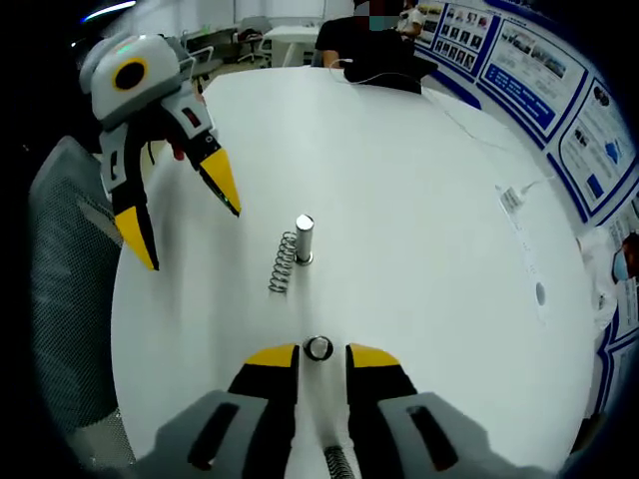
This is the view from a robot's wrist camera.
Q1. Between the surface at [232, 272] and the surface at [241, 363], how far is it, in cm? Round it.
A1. 8 centimetres or so.

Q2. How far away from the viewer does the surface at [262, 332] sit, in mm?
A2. The depth is 154 millimetres.

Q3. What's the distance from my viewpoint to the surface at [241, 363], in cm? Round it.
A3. 14 centimetres, roughly.

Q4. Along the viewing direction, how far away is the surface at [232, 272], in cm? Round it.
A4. 17 centimetres, roughly.

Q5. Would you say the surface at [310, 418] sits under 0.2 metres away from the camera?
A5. Yep.

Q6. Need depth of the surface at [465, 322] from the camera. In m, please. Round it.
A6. It's roughly 0.17 metres from the lens.

